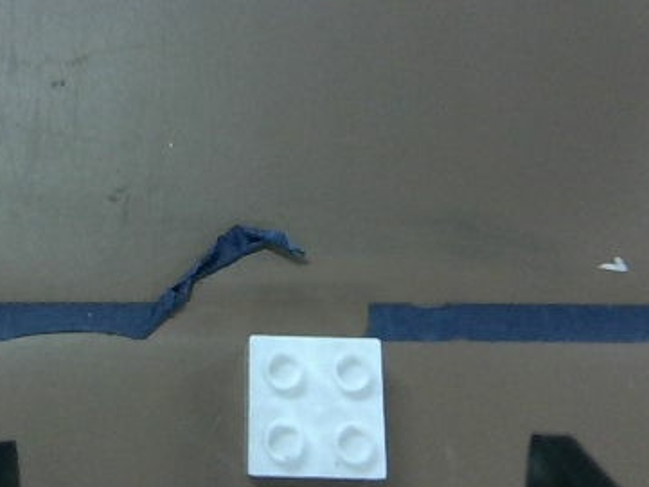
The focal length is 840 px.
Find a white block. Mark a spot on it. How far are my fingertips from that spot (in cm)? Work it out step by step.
Where the fingertips would meet: at (268, 459), depth ≈ 16.0 cm
White block: at (313, 387), depth ≈ 19.8 cm
Ahead = object depth - fingertip depth = 19.8 - 16.0 = 3.8 cm
Right of the fingertips ≈ 1.3 cm
Down from the fingertips ≈ -0.3 cm
Total distance = sqrt(ahead^2 + right^2 + down^2) = sqrt(3.8^2 + 1.3^2 + (-0.3)^2) = 4.0 cm
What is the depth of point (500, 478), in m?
0.209
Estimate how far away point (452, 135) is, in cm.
24.0
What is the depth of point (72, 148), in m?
0.239
